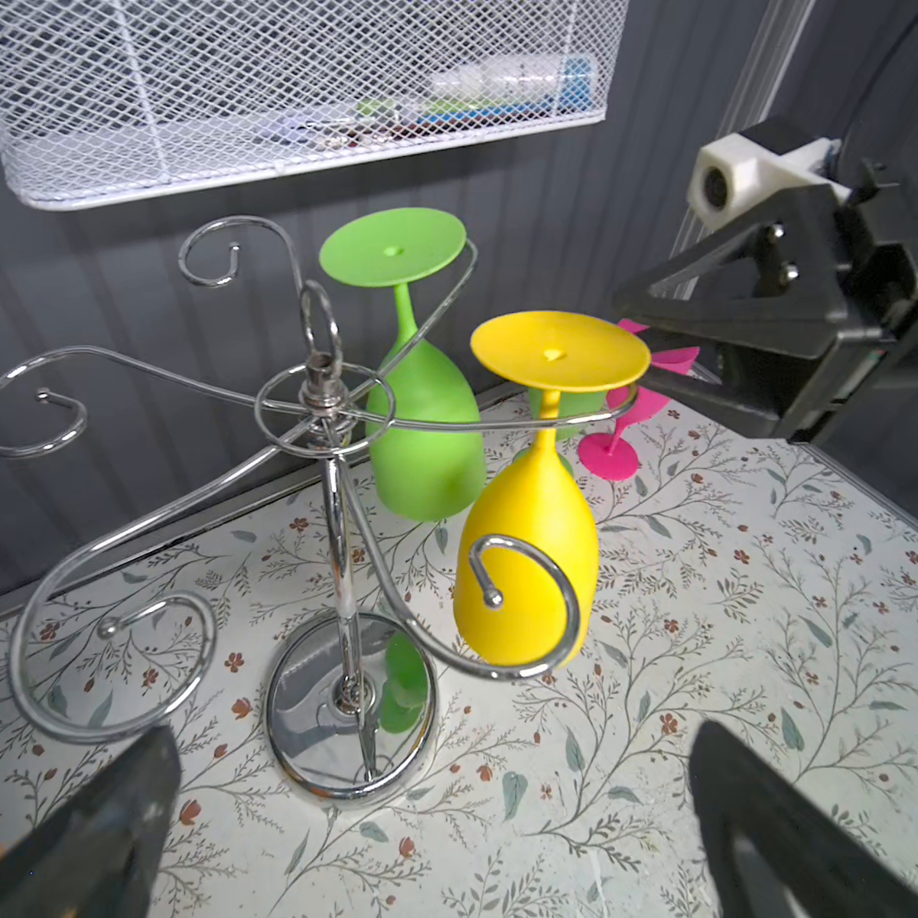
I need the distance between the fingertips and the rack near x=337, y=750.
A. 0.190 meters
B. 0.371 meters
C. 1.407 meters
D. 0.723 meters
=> B. 0.371 meters
